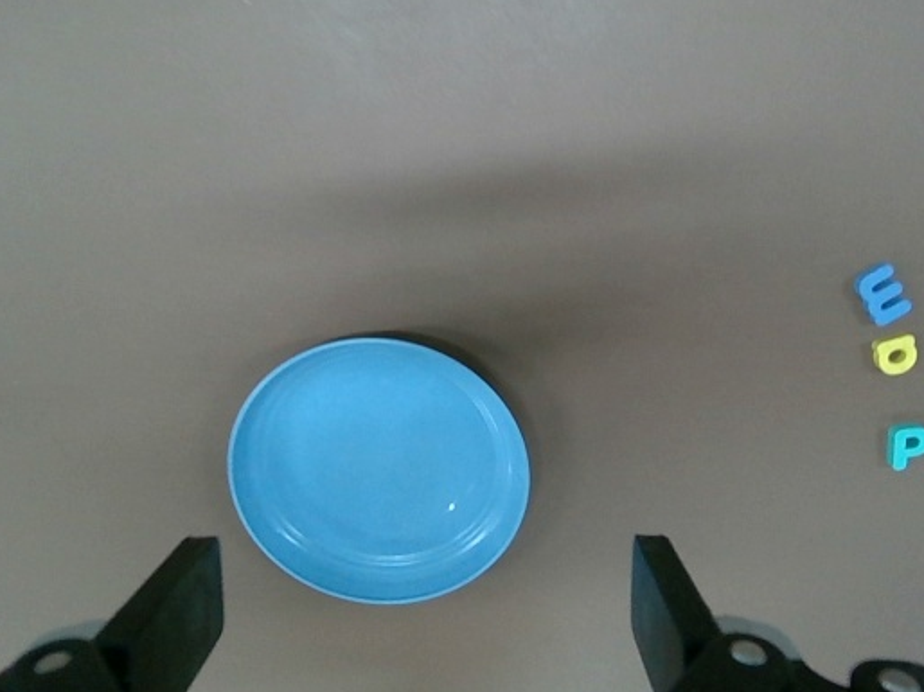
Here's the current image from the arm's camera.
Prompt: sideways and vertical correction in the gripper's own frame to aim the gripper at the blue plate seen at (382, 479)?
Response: Shift 5.3 centimetres left and 9.6 centimetres down.

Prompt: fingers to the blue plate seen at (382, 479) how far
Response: The blue plate is 32.5 centimetres away.

